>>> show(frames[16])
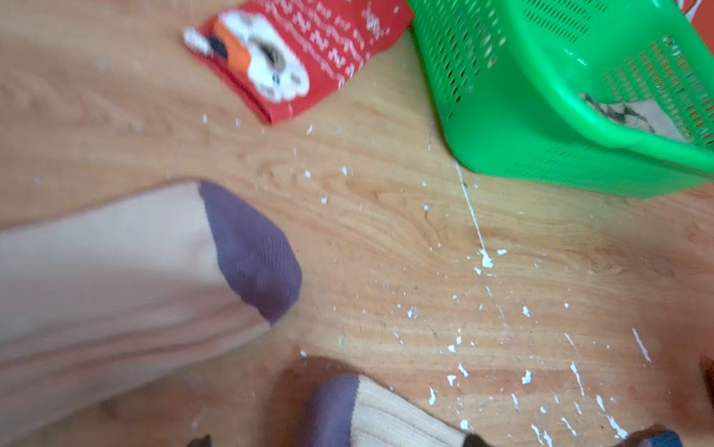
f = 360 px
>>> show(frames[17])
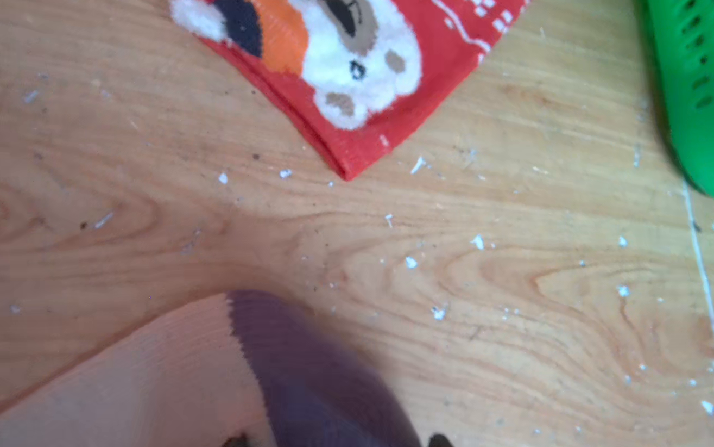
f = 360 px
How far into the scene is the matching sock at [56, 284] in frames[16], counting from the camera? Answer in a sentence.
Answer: Measured from the camera, the matching sock at [56, 284] in frames[16] is 13.2cm away.
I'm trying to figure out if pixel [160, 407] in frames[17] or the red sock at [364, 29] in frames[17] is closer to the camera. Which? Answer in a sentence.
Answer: Of pixel [160, 407] in frames[17] and the red sock at [364, 29] in frames[17], nearest the camera position is pixel [160, 407] in frames[17].
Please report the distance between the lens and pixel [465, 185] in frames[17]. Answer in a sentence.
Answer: The camera sees pixel [465, 185] in frames[17] at a depth of 13.2cm.
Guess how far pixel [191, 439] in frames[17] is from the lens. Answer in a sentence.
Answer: Along the camera's viewing axis, pixel [191, 439] in frames[17] is 8.8cm out.
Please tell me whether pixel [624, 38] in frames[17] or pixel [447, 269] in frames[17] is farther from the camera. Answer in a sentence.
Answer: Of the two, pixel [624, 38] in frames[17] and pixel [447, 269] in frames[17], the farther is pixel [624, 38] in frames[17].
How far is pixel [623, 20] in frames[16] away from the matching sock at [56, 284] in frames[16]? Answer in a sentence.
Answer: distance from pixel [623, 20] in frames[16] to the matching sock at [56, 284] in frames[16] is roughly 60.5cm
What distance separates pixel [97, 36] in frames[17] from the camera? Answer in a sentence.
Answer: Pixel [97, 36] in frames[17] sits 10.1cm from the camera.
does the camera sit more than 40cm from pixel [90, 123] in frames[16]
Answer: nope
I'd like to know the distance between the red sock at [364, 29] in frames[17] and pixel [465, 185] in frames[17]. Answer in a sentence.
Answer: Going straight from the red sock at [364, 29] in frames[17] to pixel [465, 185] in frames[17] covers 5.9cm.
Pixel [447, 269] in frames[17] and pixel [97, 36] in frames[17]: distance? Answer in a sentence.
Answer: The vector from pixel [447, 269] in frames[17] to pixel [97, 36] in frames[17] has a length of 12.3cm.
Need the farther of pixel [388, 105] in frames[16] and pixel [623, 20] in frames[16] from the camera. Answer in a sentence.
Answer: Comparing how far pixel [388, 105] in frames[16] and pixel [623, 20] in frames[16] are from the camera, the farther is pixel [623, 20] in frames[16].
